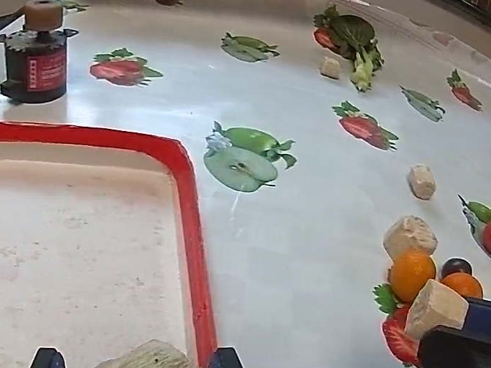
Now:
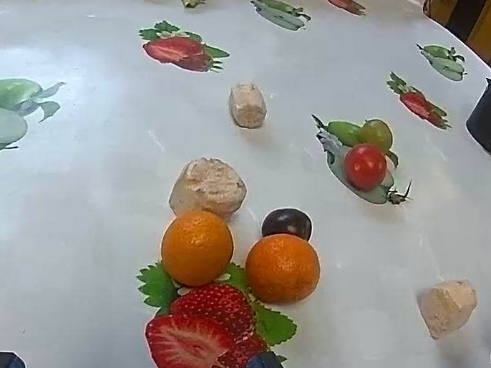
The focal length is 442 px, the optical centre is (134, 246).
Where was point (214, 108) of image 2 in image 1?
[397, 180]
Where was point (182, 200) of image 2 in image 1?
[398, 243]
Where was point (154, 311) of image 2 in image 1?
[385, 315]
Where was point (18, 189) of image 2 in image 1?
[283, 218]
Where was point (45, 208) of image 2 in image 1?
[305, 235]
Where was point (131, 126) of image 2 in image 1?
[347, 185]
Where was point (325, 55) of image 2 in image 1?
[459, 146]
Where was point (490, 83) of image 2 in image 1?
out of view
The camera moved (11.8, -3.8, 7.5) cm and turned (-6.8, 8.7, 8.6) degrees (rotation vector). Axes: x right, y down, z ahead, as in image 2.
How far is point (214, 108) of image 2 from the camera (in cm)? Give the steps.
Same point in image 1: (397, 180)
Lens distortion: too large to triangulate
Depth ~ 30.4 cm
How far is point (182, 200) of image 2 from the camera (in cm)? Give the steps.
Same point in image 1: (398, 243)
Lens distortion: too large to triangulate
Depth ~ 22.9 cm
